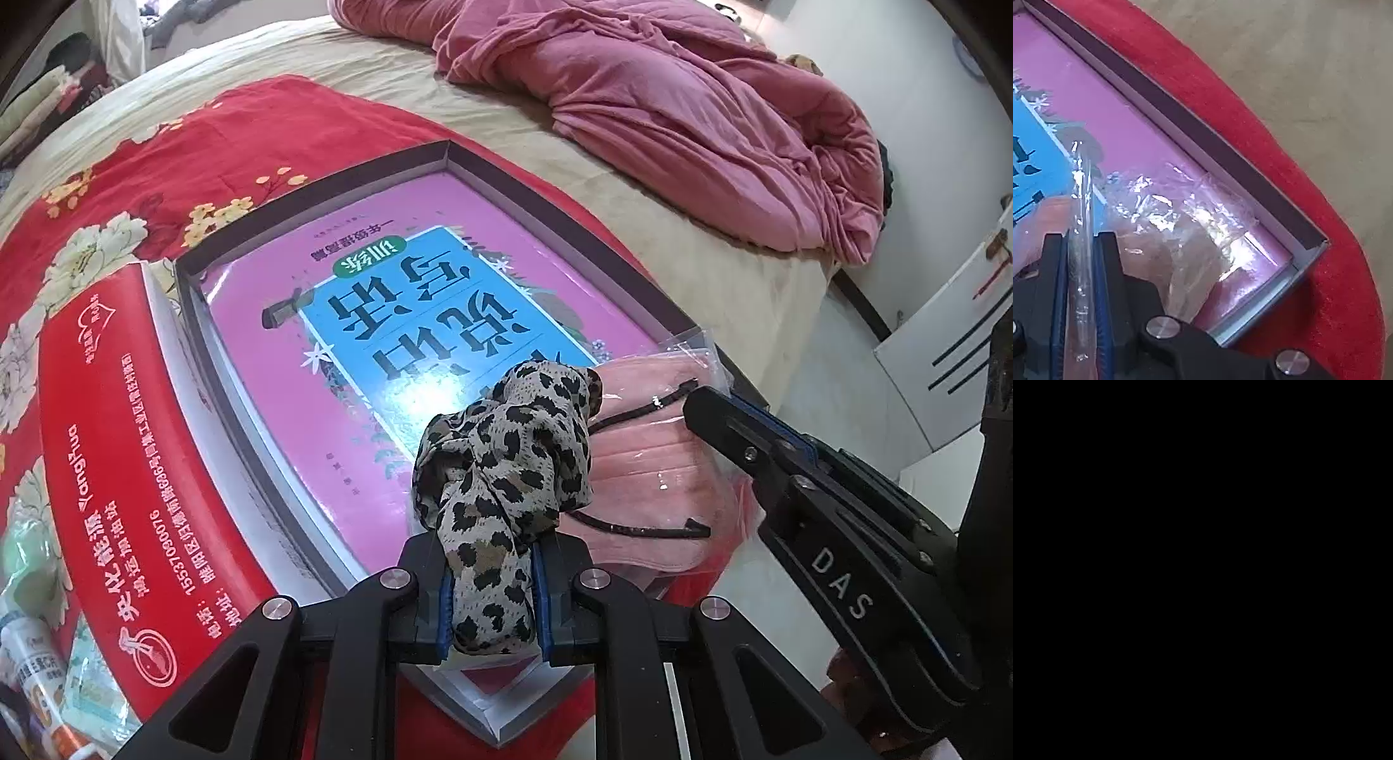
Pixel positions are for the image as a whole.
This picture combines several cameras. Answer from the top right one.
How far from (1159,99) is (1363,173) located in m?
0.114

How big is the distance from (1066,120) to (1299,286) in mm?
158

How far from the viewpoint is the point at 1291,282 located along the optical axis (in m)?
0.148

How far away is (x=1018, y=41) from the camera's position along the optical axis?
276 millimetres

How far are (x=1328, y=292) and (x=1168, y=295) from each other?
0.262 ft

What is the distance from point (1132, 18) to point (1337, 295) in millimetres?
210

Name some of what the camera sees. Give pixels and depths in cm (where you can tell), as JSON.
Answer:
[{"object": "bag", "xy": [1086, 275]}, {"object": "beige bed", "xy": [1325, 42], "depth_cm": 26.2}]

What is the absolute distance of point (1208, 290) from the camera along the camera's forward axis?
151 mm

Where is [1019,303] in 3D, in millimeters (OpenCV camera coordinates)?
(-40, 27, 86)

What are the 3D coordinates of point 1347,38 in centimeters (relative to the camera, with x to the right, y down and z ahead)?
(10.4, -9.8, 26.4)

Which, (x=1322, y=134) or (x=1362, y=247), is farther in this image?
(x=1322, y=134)

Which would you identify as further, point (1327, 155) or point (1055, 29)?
point (1055, 29)

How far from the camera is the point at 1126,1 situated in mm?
274

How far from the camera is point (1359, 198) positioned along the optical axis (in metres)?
0.205

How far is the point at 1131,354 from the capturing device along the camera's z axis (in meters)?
0.078

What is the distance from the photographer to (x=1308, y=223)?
0.511ft

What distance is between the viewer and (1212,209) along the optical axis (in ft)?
0.619
